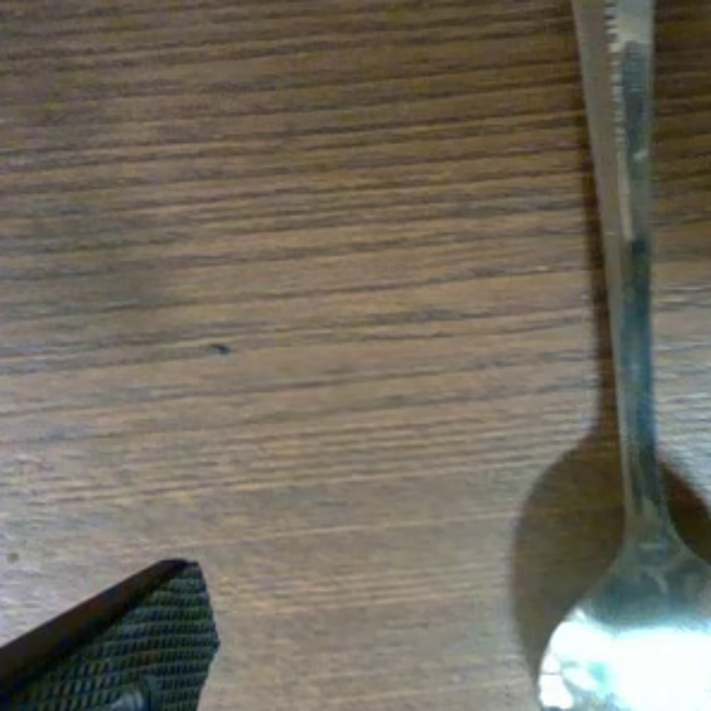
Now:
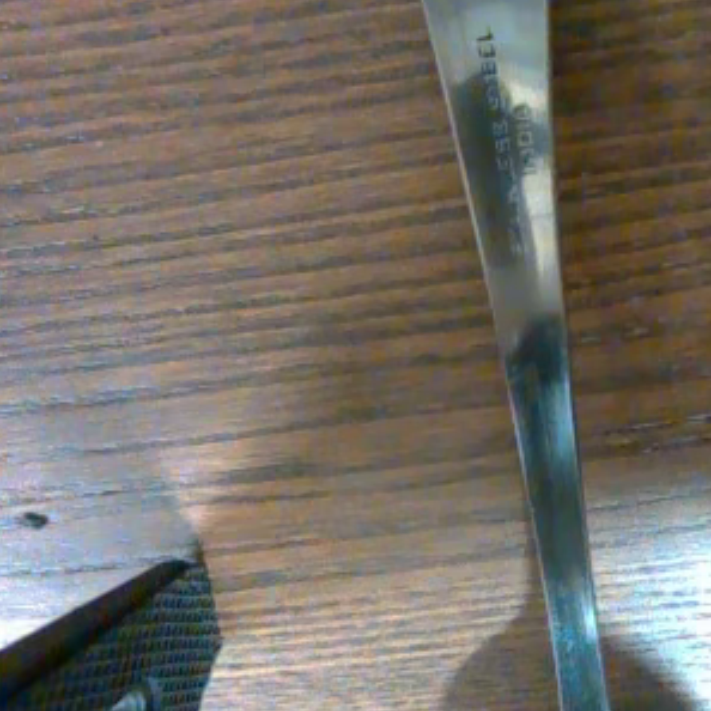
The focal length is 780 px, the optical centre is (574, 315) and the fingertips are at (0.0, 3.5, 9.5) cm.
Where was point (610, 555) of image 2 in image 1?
[660, 388]
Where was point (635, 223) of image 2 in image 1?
[696, 136]
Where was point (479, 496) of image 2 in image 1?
[566, 339]
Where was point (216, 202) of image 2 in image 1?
[389, 103]
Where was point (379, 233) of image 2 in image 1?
[507, 134]
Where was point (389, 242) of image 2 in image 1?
[512, 143]
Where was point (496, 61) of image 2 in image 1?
[615, 10]
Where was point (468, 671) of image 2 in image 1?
[547, 478]
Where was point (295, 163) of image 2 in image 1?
[450, 78]
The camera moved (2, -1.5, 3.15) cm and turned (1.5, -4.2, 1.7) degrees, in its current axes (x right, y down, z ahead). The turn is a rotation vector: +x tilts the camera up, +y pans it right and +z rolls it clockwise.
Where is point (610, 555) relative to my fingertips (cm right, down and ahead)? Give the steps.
Match in image 1: (660, 388)
Lens distortion: small
Without the rotation = (660, 388) rotated by (-1.5, 4.2, -1.7) degrees = (721, 406)
Shift in y = 406 - 555 = -149 px
Pixels from centre = 406 - 315 = 91 px
Depth = (focal length * move down - pixels from centre * move ahead) / shift = (780 * (-1.5) - 91 * 3.15) / (-149) = (-1170 - 286.65) / (-149) = -1456.65 / (-149) = 9.8 cm
Right of the camera = (x - centre x) * depth / focal length = (610 - 574) * 9.8 / 780 = 0.5 cm
Down from the camera = (y - centre y) * depth / focal length = (555 - 315) * 9.8 / 780 = 3.0 cm
Offset = (right, down, depth) - fingertips = (0.5, 3.0, 9.8) - (0.0, 3.5, 9.5) = (0.5, -0.5, 0.3) cm
Between the fingers? yes
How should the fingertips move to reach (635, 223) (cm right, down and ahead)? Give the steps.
Match in image 1: (696, 136)
Lens distortion: small
Without the rotation = (696, 136) rotated by (-1.5, 4.2, -1.7) degrees = (749, 151)
Shift in x = 749 - 635 = 114 px
Pixels from centre = 749 - 574 = 175 px
Depth = (focal length * move right - pixels from centre * move ahead) / shift = (780 * 2 - 175 * 3.15) / 114 = (1560 - 551.25) / 114 = 1008.75 / 114 = 8.8 cm
Right of the camera = (x - centre x) * depth / focal length = (635 - 574) * 8.8 / 780 = 0.7 cm
Down from the camera = (y - centre y) * depth / focal length = (223 - 315) * 8.8 / 780 = -1.0 cm
Offset = (right, down, depth) - fingertips = (0.7, -1.0, 8.8) - (0.0, 3.5, 9.5) = (0.7, -4.5, -0.7) cm
Between the fingers? no
